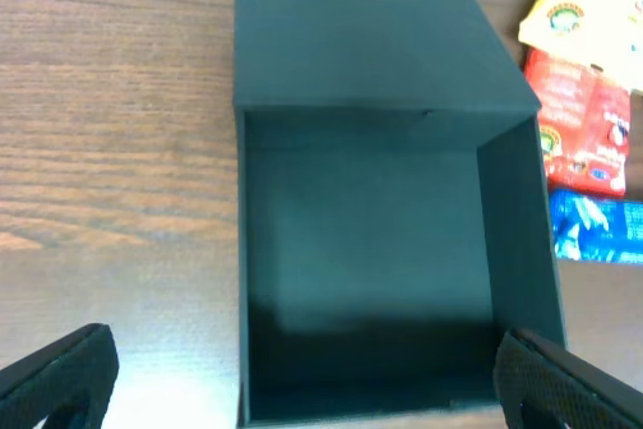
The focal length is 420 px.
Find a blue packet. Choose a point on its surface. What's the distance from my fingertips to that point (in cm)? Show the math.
Where the fingertips would meet: at (298, 346), depth ≈ 9.5 cm
Blue packet: at (607, 230), depth ≈ 30.7 cm
Ahead = object depth - fingertip depth = 30.7 - 9.5 = 21.2 cm
Right of the fingertips ≈ 23.0 cm
Down from the fingertips ≈ -1.1 cm
Total distance = sqrt(ahead^2 + right^2 + down^2) = sqrt(21.2^2 + 23.0^2 + (-1.1)^2) = 31.3 cm
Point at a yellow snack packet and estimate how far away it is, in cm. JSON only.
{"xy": [590, 22], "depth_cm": 32.7}
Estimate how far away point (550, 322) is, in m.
0.257
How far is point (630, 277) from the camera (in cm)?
34.4
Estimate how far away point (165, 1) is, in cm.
33.5
